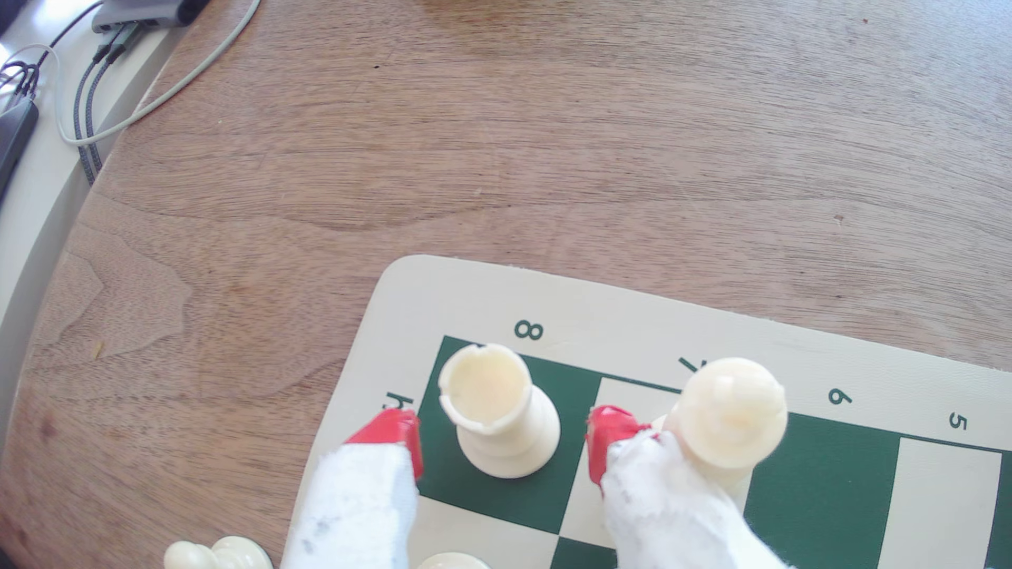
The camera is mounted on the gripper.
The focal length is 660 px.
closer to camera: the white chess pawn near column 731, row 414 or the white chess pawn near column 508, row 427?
white chess pawn near column 731, row 414

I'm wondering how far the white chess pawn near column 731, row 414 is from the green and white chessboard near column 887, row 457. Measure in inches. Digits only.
3.0

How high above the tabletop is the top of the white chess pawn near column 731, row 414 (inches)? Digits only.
2.3

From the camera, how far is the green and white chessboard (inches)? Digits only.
5.0

